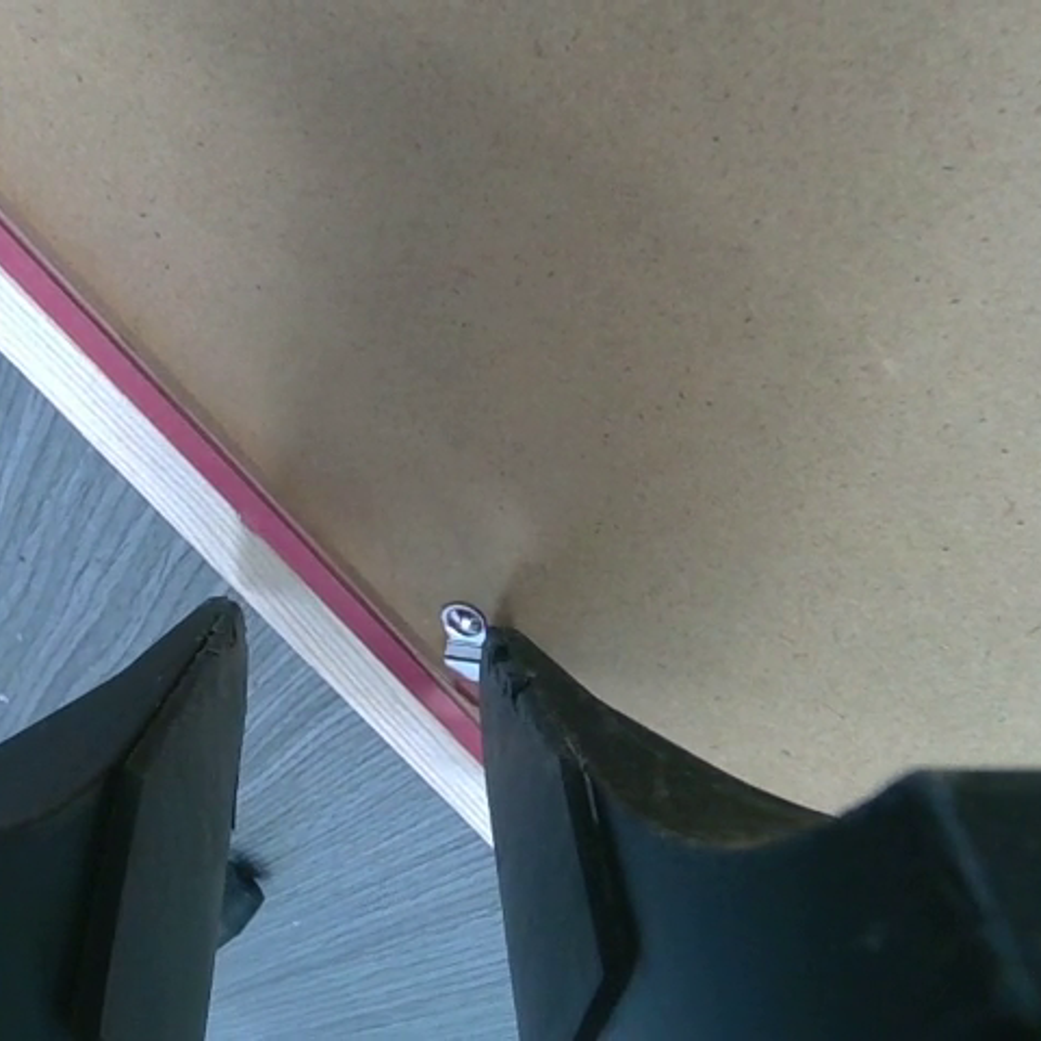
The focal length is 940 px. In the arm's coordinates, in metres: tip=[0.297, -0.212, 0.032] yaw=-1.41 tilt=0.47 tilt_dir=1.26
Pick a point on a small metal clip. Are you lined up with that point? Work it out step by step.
Small metal clip: at (463, 619)
Going straight down, the gripper lands at: (363, 637)
Error right in the image ≈ 0.014 m
Error up in the image ≈ 0.005 m
Image right, in the arm's axes = (cos(yaw), sin(yaw)) = (cos(-1.41), sin(-1.41)) = (0.160, -0.987)
Image up, in the arm's axes = (-sin(yaw), cos(yaw)) = (0.987, 0.160)
Move = error right · image right + error up · image up = 0.014 · (0.160, -0.987) + 0.005 · (0.987, 0.160) = (0.007, -0.013) m
New position = tip + move = (0.297, -0.212) + (0.007, -0.013) = (0.304, -0.225) m
Distance to move = √(0.007² + (-0.013)²) = 0.015 m
Lined up (within 0.02 m)? 0.015 < 0.02, so yes
